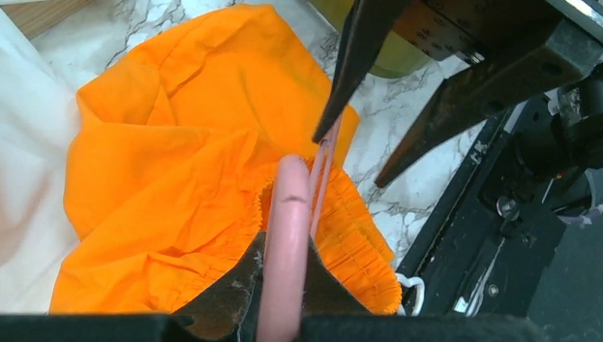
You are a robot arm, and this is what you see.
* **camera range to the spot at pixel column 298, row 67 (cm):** 45
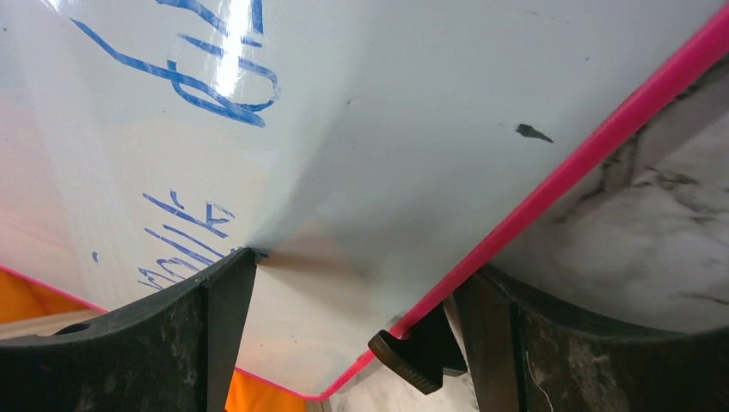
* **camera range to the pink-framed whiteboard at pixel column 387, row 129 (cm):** 9
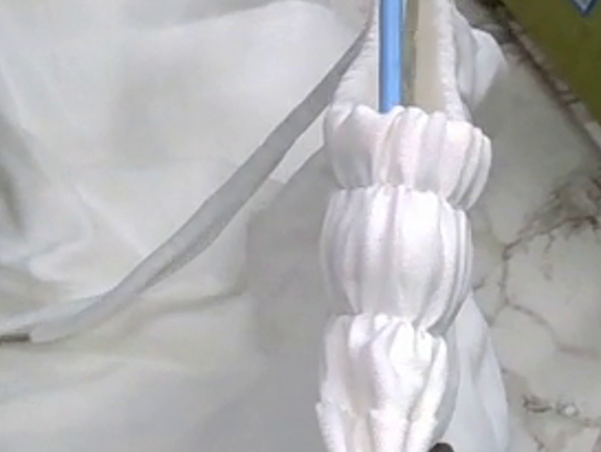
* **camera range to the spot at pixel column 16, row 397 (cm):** 33
